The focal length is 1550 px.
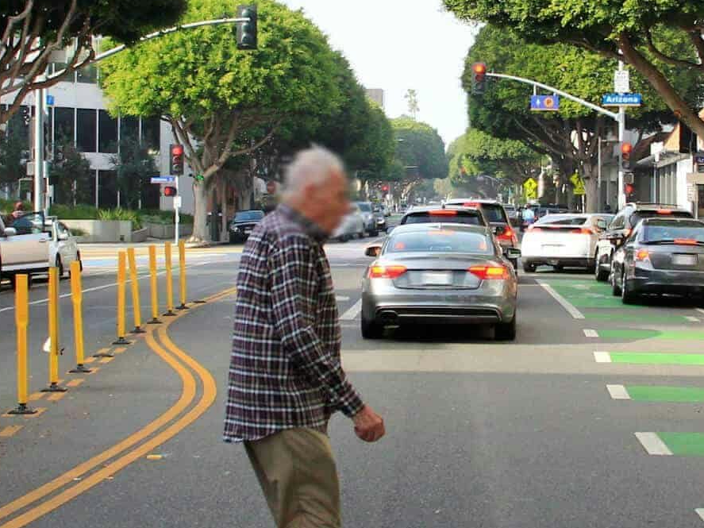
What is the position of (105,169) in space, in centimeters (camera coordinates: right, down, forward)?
(-1240, -473, 7855)

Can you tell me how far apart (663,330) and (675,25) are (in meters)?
18.3

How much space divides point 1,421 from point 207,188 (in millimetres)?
55883

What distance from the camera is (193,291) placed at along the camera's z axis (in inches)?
1136

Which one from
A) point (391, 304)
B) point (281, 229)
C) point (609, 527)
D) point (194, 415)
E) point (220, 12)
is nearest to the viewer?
point (281, 229)

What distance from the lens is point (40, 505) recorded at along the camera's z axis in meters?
8.80

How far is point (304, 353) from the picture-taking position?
516 centimetres

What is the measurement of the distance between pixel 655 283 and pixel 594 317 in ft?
7.66

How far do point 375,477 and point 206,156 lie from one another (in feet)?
190

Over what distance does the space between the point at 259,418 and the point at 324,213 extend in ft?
2.37

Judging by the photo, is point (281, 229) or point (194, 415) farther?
point (194, 415)

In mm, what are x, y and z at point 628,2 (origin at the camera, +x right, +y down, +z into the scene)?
(6193, -5849, 34727)

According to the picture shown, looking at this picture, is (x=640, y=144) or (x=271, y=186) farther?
(x=640, y=144)

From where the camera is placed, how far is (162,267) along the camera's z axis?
4230 cm

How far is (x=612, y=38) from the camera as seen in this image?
37.6 m

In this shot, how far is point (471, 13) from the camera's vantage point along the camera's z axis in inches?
1565

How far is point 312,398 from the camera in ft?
17.3

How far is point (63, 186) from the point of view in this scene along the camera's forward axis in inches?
2972

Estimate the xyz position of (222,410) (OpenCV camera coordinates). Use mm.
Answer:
(-1066, 1206, 12764)

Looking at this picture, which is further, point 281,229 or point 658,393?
point 658,393

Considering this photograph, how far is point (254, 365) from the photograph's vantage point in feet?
17.2

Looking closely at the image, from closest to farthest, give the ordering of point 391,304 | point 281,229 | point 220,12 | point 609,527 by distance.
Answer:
point 281,229 → point 609,527 → point 391,304 → point 220,12

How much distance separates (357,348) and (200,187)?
49937 millimetres
